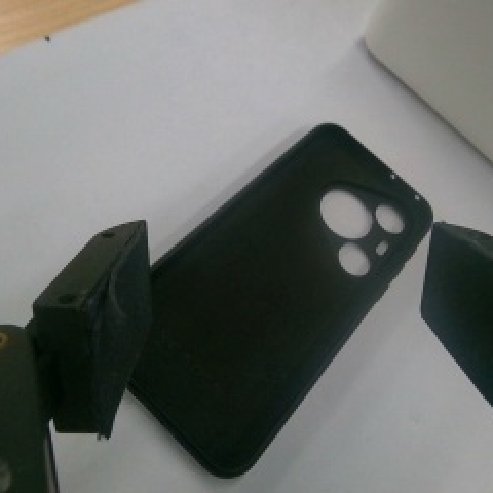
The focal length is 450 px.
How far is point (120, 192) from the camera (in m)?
0.197
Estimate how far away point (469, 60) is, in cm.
24.5
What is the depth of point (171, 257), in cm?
18.6
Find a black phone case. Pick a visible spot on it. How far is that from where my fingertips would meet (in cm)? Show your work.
Where the fingertips would meet: at (282, 254), depth ≈ 11.2 cm
Black phone case: at (261, 307), depth ≈ 19.2 cm
Forward = object depth - fingertip depth = 19.2 - 11.2 = 8.0 cm
Right of the fingertips ≈ -0.2 cm
Down from the fingertips ≈ 2.4 cm
Straight-line distance = sqrt(forward^2 + right^2 + down^2) = sqrt(8.0^2 + (-0.2)^2 + 2.4^2) = 8.4 cm
